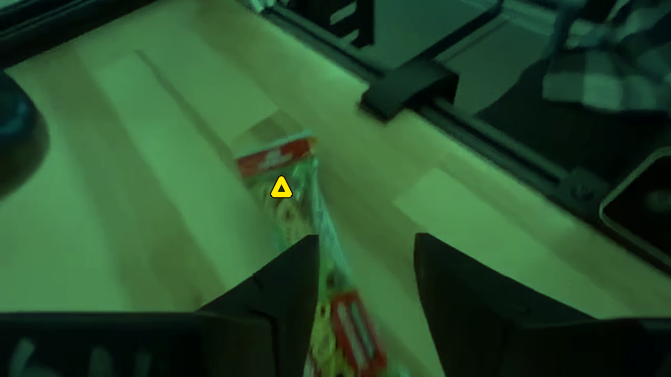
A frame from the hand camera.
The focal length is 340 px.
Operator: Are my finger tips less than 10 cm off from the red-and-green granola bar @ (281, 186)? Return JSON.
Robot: {"value": true}
